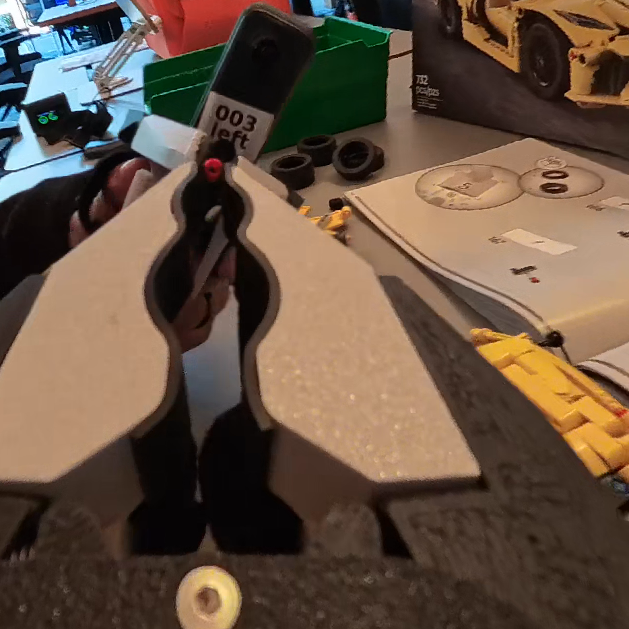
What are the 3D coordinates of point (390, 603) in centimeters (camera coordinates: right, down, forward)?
(0.6, 2.5, 5.6)

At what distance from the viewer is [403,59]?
85.6cm

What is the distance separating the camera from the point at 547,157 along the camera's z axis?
1.664 ft

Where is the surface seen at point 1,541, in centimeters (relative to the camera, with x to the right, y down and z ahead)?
(-3.4, 2.4, 5.8)

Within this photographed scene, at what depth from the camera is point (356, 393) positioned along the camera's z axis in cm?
7.9

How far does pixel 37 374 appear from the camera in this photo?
7.3 centimetres

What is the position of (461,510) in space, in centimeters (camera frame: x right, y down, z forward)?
(1.5, 2.1, 6.9)

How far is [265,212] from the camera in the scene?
0.111m

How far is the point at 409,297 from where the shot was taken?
96mm

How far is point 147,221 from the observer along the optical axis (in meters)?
0.104

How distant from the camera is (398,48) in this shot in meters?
0.907

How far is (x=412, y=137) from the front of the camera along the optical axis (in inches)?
23.46
